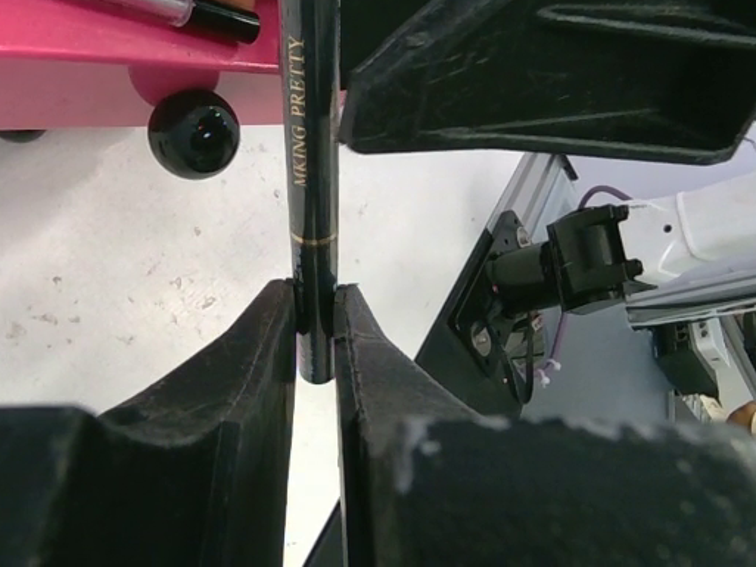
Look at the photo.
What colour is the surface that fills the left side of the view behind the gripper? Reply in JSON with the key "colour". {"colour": "white"}
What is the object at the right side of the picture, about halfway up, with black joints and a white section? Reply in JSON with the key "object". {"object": "robot arm"}
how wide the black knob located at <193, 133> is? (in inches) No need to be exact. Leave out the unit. 1
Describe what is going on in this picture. A gripper's dark jaws hold a slim cosmetic pencil upright above a worn white surface. A pink item with shiny round black parts is at the upper left, and another dark robotic gripper part reaches in at the top right. More robot hardware with black and white parts and cables is visible on the right.
